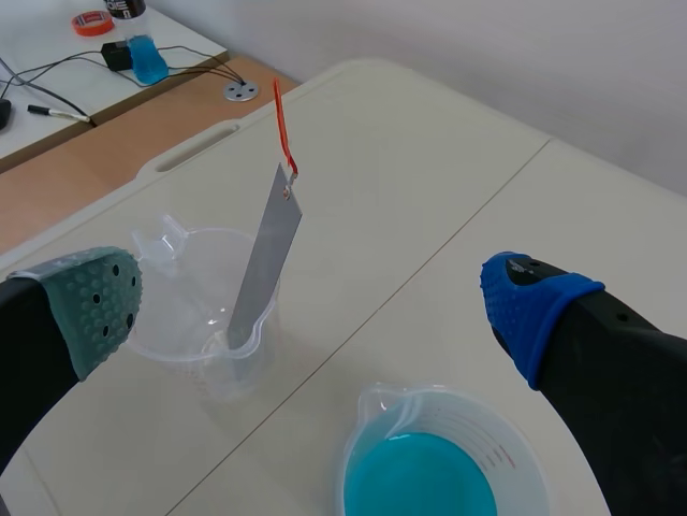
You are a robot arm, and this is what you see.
[request] Where along the depth axis is the surface at (29, 73), counting from the camera? Report lengths in meters. No need to be exact. Just the number.
[reply] 0.89
[request] what is distance of the surface at (380, 103) to the camera
Report lengths in meters. No need to be exact. Just the number.
[reply] 0.48
[request] The surface at (369, 310) and the surface at (137, 216): which is further from the camera?
[reply] surface at (137, 216)
[request] What distance separates the surface at (515, 498) from the camera? Report lengths in meters. No need to be exact. Just the number.
[reply] 0.20
[request] Which is closer to where the photo was taken from, the surface at (49, 143) or the surface at (174, 329)?
[reply] surface at (174, 329)
